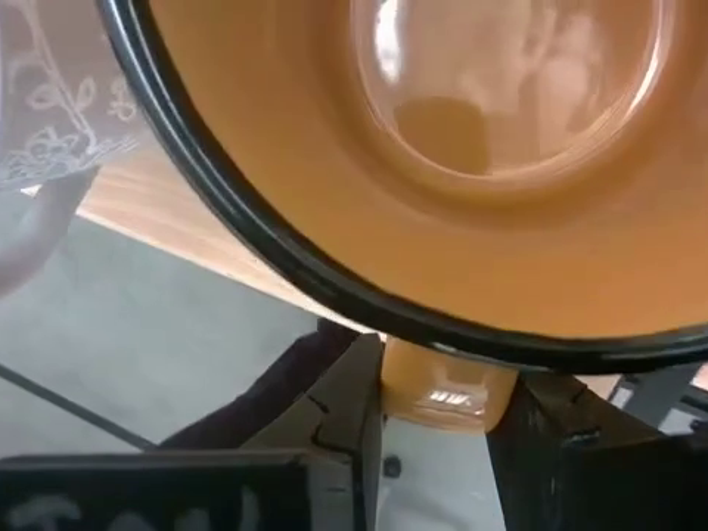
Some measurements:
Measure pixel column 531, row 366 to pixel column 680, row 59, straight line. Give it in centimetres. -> 10.2 centimetres
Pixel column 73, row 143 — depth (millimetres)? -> 128 millimetres
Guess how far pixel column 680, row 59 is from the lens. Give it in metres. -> 0.121 metres
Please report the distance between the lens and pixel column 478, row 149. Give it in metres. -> 0.135 metres
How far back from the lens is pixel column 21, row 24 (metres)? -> 0.097 metres
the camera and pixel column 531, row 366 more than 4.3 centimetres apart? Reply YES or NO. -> YES
